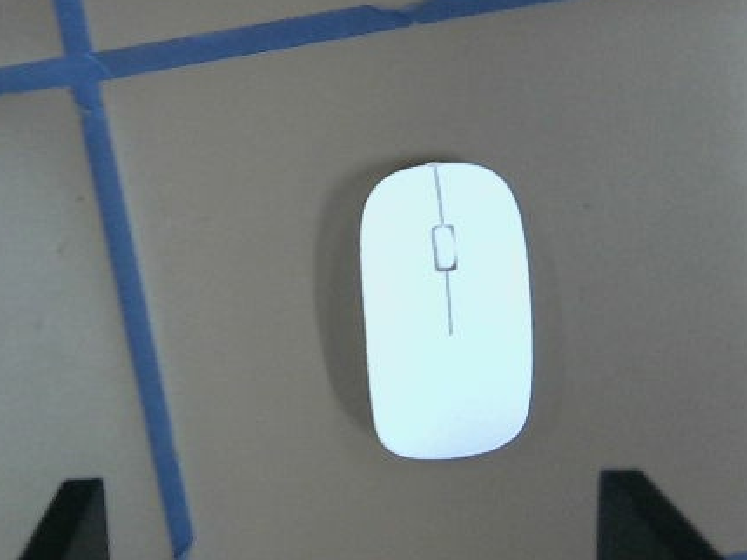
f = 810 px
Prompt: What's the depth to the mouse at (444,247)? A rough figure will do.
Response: ~0.29 m

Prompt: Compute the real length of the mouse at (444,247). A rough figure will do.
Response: ~0.11 m

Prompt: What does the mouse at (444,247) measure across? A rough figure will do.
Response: ~0.06 m

